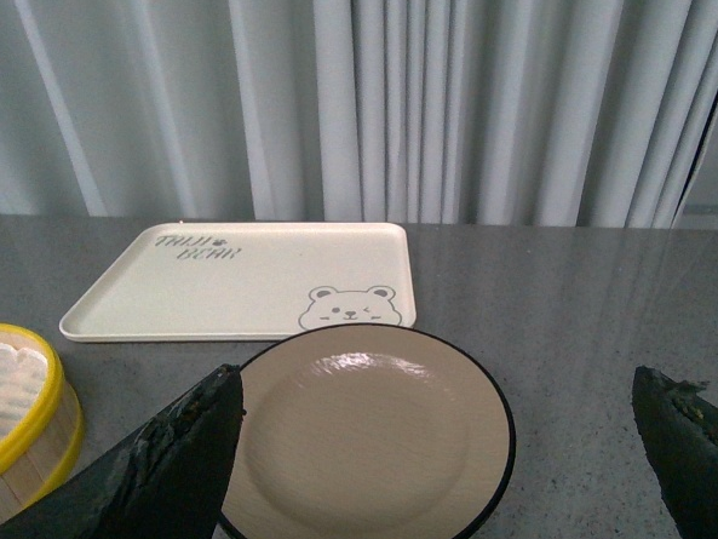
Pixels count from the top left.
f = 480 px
Viewed through the wrist-mounted camera, the plate at (365, 441) is displaced vertically from the gripper's boresight by 228 mm down.
In the pointing direction, the distance still to close between the jaws and the plate at (365, 441) is 179 mm.
With respect to the gripper tips, the lateral displacement of the plate at (365, 441) is 26 mm left.
